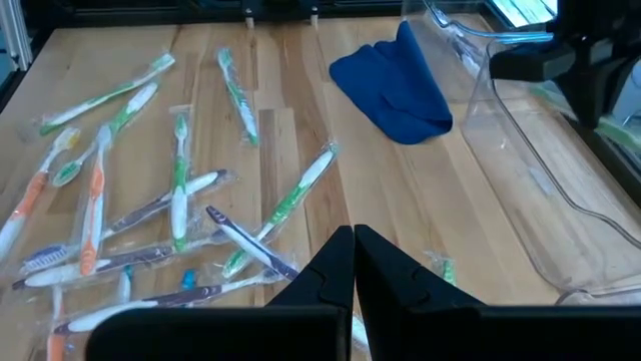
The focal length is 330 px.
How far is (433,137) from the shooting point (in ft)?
1.308

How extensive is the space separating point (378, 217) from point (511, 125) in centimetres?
23.3

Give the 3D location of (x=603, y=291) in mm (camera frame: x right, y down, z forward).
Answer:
(250, 101, 293)

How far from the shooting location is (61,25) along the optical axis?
500 mm

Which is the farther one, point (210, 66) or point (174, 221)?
point (210, 66)

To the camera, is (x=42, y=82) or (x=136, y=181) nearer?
(x=136, y=181)

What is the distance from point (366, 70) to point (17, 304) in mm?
452

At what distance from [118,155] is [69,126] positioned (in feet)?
0.272

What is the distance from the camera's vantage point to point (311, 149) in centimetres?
37.9

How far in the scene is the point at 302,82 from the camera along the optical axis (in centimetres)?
45.2

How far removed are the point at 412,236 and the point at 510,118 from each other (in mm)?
234

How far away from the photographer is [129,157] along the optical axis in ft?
1.171

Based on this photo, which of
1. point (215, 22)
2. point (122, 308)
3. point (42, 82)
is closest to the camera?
point (122, 308)

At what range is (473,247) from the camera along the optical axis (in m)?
0.314

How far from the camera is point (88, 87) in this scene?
42.5 cm

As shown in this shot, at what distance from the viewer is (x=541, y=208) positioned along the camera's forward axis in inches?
13.57

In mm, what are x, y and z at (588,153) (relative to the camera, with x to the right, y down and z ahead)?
(320, -33, 395)

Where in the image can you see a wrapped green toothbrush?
(442,270)
